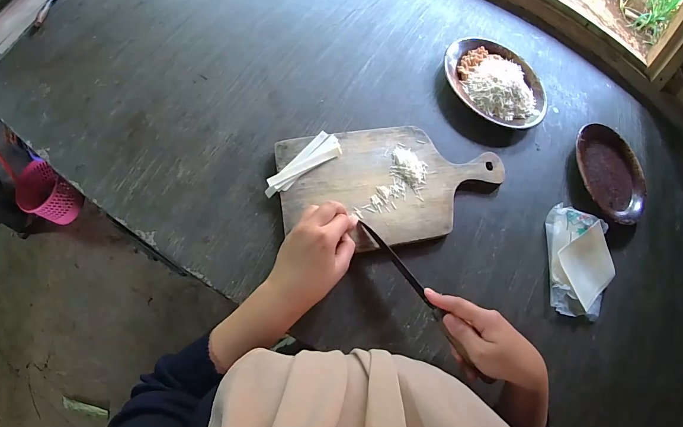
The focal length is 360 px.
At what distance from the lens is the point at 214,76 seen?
516 mm

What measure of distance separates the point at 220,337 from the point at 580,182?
0.59 m

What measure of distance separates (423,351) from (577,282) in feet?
0.84

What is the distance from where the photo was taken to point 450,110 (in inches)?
20.80

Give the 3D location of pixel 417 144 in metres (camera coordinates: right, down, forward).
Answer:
(0.105, -0.093, 0.486)

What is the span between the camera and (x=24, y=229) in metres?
1.25

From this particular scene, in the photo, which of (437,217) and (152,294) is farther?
(152,294)

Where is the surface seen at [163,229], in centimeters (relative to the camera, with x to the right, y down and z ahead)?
(-22.7, 2.1, 42.6)

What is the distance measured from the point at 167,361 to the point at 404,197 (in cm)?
34.9

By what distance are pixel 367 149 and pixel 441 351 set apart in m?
0.28

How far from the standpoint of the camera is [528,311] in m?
0.43

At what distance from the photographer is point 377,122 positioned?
0.51 m

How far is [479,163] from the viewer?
48.9cm

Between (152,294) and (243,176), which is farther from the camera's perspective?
(152,294)

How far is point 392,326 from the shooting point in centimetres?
41.7

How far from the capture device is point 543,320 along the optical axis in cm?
43.5

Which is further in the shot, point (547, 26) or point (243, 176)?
point (547, 26)

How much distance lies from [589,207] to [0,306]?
7.041 ft

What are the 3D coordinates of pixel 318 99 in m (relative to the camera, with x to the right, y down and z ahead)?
(-0.031, -0.166, 0.515)

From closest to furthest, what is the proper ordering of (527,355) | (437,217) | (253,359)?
1. (253,359)
2. (527,355)
3. (437,217)

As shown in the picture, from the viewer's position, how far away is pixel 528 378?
31.2 centimetres

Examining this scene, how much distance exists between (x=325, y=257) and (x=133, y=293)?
124.3 centimetres

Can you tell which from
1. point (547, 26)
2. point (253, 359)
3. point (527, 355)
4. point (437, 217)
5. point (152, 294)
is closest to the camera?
point (253, 359)
